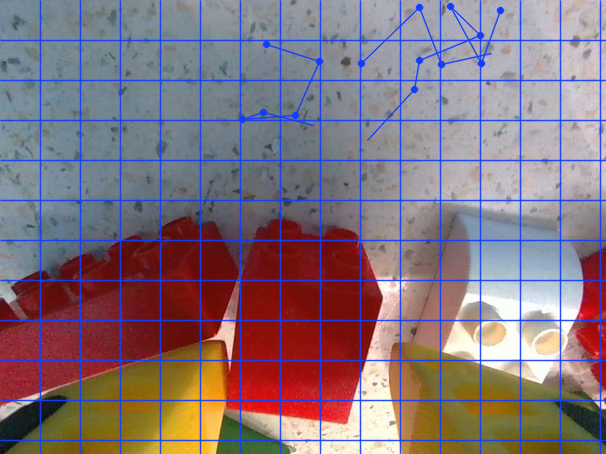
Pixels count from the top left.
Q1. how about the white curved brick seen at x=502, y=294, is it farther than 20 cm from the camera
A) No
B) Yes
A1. A

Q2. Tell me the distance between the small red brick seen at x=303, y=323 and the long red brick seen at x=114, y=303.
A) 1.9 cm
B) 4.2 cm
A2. B

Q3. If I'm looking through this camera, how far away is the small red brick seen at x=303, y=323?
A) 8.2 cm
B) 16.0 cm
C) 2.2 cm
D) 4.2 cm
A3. A

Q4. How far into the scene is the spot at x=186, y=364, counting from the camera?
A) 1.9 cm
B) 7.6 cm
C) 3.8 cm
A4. B

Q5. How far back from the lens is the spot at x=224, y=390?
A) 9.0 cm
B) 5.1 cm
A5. A

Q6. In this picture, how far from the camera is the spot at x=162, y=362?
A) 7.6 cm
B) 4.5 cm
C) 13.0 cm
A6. A

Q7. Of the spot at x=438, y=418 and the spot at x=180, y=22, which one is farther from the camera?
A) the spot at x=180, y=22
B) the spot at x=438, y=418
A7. A

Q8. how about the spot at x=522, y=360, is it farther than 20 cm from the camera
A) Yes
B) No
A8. B

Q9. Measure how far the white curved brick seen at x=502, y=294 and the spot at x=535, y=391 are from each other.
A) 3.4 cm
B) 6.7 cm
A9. A

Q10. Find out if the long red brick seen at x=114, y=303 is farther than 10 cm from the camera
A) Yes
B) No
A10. B

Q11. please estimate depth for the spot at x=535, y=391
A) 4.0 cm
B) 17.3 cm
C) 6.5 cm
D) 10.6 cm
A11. C

